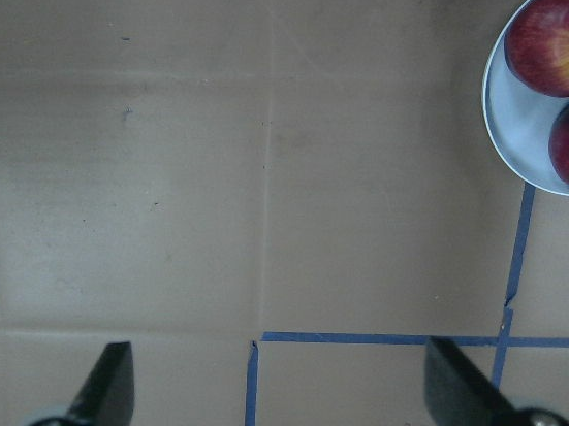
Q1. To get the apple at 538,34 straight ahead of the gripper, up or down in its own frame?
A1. It's up in the gripper's frame.

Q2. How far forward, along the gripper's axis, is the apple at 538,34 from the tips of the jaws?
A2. Roughly 18 centimeters.

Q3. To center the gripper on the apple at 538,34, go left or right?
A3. Looks like right.

